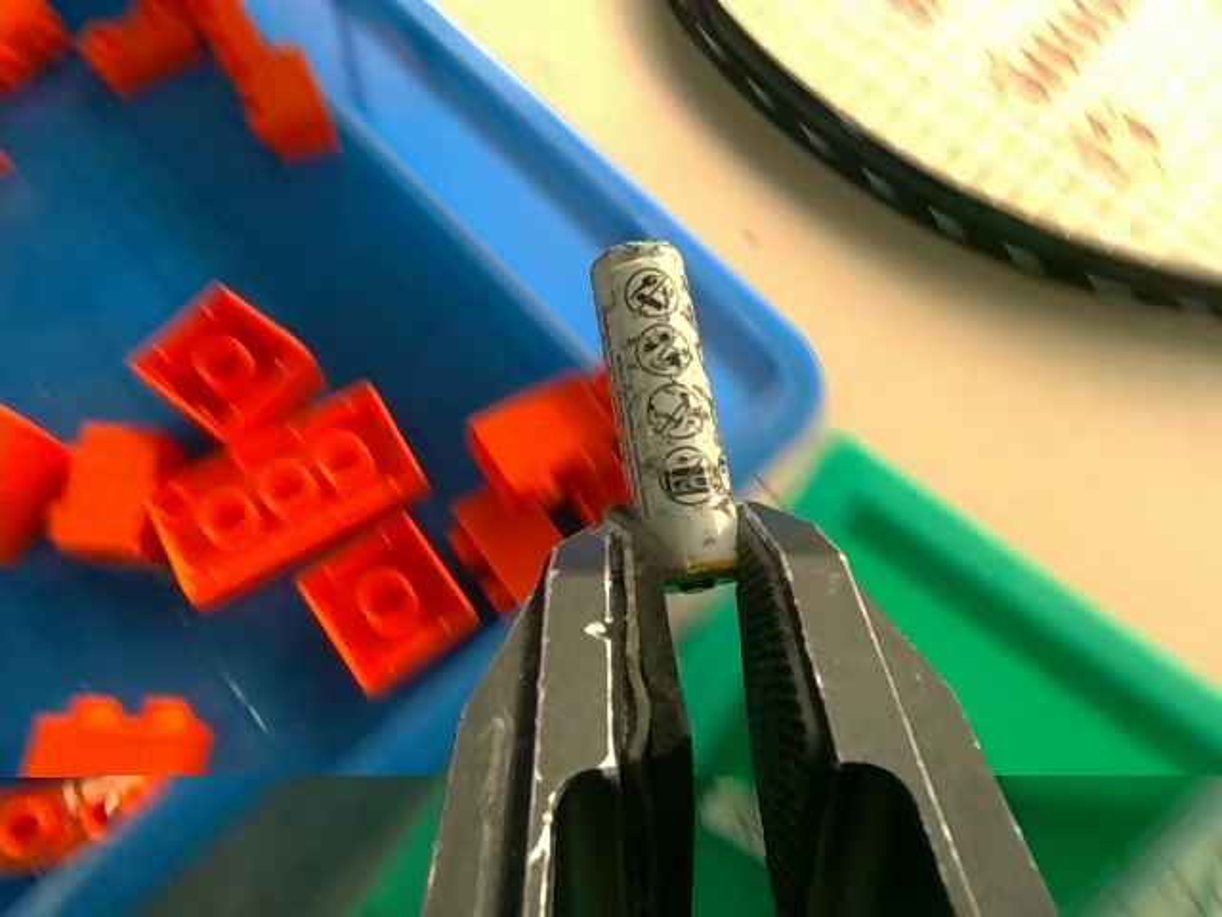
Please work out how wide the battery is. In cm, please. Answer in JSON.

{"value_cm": 1.3}

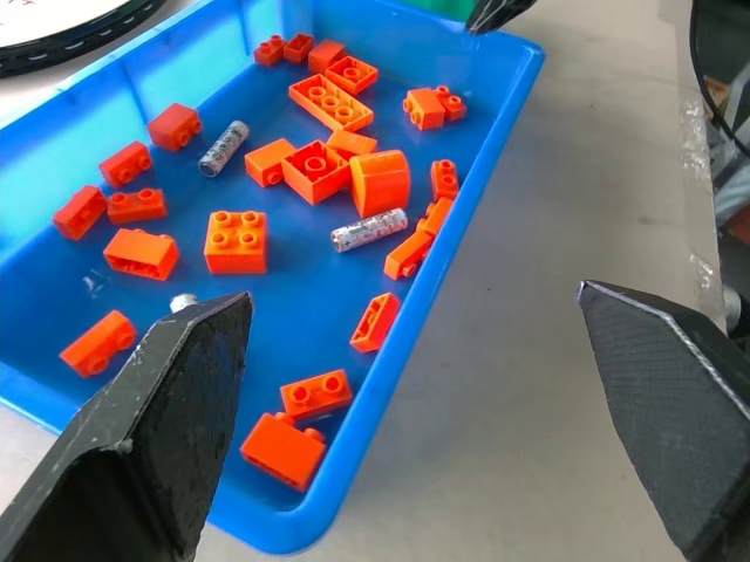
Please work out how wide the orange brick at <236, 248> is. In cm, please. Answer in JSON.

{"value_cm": 3.1}

